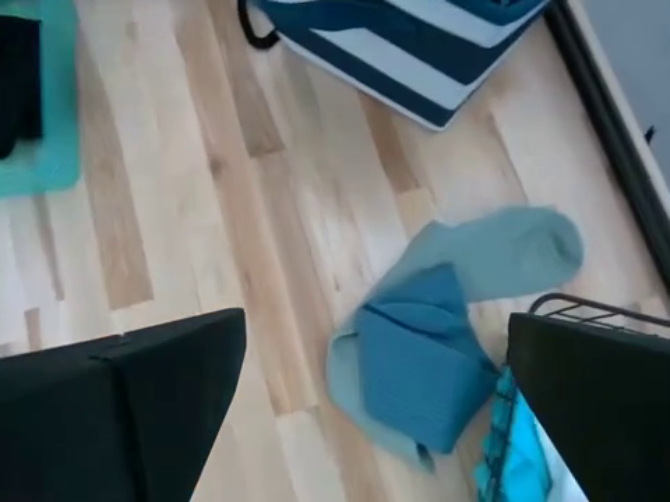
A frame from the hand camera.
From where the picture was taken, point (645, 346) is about 7.0 cm away.
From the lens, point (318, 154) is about 48.0 cm away.
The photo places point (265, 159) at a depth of 48.0 cm.
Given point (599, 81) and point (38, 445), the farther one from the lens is point (599, 81).
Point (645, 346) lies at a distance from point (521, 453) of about 31.8 cm.
